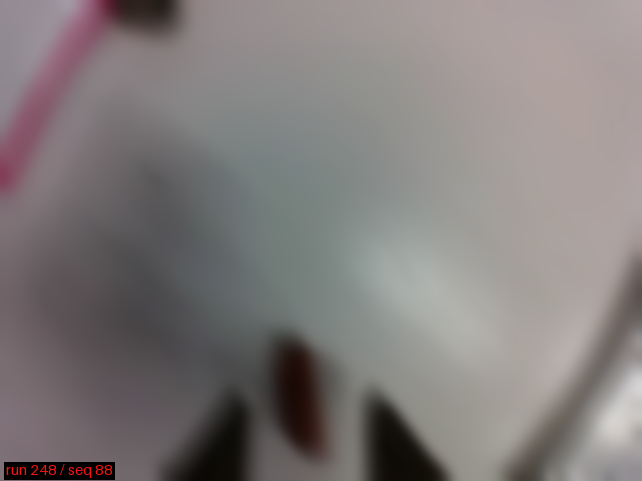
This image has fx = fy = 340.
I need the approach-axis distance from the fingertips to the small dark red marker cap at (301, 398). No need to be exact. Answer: around 1cm
